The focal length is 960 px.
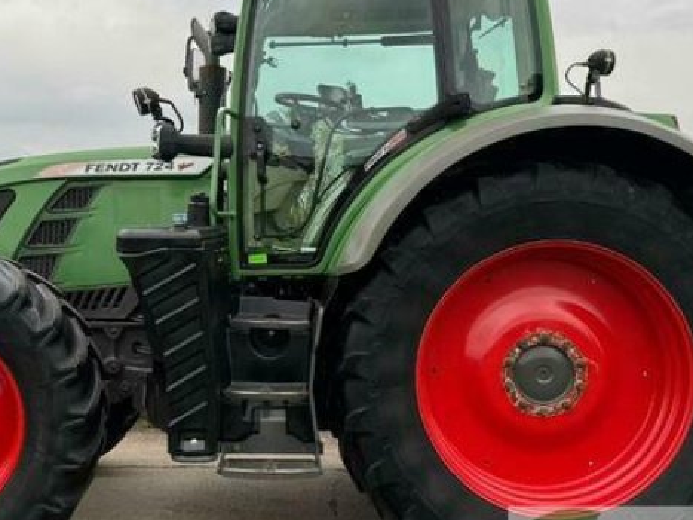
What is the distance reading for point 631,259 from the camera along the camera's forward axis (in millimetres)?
3593

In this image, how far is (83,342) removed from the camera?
11.7 feet

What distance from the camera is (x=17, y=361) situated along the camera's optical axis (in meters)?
3.46

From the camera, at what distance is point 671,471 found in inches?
143

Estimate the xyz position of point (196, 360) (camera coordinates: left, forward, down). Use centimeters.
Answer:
(58, 367, 39)

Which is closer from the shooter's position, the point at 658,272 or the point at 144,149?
the point at 658,272

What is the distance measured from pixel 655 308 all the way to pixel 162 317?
1.85 metres

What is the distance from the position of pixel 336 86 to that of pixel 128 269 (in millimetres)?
1112

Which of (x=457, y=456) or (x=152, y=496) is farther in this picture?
(x=152, y=496)

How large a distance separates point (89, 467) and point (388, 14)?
2.11 metres

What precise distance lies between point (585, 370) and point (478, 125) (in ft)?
3.27

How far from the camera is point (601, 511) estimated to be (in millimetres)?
3615

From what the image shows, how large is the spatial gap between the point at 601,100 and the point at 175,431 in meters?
2.17

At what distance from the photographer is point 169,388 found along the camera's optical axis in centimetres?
366

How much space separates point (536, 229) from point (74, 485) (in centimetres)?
193

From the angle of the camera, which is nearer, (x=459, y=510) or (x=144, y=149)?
(x=459, y=510)

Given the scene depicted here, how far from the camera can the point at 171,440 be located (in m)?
3.64

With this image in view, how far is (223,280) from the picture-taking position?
3.92 m

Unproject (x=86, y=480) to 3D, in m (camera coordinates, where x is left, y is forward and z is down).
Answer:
(0.98, 3.55, 0.83)

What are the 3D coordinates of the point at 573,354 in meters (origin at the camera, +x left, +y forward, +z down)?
(-0.84, 3.68, 0.35)

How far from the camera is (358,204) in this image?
12.2 feet
